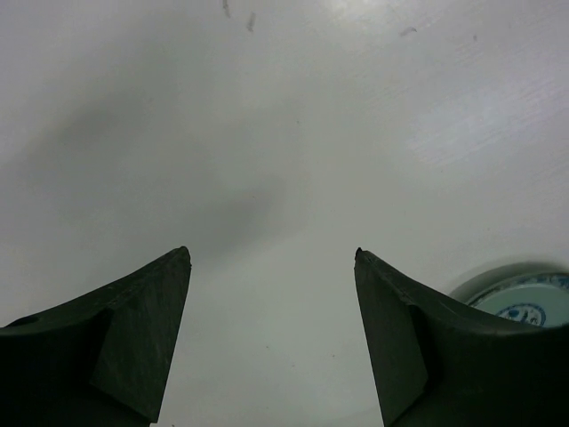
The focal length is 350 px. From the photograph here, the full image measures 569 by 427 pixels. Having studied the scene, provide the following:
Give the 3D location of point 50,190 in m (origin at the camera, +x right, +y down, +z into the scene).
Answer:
(-0.167, -0.016, 0.243)

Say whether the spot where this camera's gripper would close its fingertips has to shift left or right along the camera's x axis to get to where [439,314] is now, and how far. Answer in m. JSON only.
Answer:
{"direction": "right", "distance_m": 0.041}

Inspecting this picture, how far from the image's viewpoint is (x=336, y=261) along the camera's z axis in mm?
283

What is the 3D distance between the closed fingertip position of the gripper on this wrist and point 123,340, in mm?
72

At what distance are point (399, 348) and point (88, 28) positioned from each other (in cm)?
22.5

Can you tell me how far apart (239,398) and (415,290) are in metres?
0.335

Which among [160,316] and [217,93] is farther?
[217,93]

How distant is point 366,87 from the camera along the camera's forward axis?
21.7 cm

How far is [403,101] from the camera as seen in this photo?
22.2 cm

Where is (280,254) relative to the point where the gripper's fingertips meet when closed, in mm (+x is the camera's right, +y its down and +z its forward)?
(1, 14, 129)

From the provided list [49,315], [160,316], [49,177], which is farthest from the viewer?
[49,177]

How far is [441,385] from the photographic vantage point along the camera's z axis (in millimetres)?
68

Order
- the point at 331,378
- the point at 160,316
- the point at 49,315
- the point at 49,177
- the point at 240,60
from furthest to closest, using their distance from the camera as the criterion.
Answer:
the point at 331,378 → the point at 49,177 → the point at 240,60 → the point at 160,316 → the point at 49,315

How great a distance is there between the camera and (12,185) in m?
0.240

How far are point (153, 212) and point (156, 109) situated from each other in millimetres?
75

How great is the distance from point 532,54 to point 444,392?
0.228 metres

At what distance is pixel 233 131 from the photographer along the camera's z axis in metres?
0.228

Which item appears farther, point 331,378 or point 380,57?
point 331,378

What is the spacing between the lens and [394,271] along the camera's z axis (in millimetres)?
115

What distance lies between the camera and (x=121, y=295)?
0.302 ft

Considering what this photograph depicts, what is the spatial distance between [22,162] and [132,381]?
0.687ft

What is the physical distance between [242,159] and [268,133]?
0.026m

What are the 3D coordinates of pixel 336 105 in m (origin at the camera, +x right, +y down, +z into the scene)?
(0.031, -0.069, 0.222)

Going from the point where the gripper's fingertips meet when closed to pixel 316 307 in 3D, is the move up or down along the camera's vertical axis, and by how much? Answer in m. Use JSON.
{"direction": "down", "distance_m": 0.064}

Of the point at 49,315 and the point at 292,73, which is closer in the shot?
the point at 49,315

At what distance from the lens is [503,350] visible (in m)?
0.048

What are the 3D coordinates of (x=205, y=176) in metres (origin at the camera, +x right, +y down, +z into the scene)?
(-0.057, -0.026, 0.243)
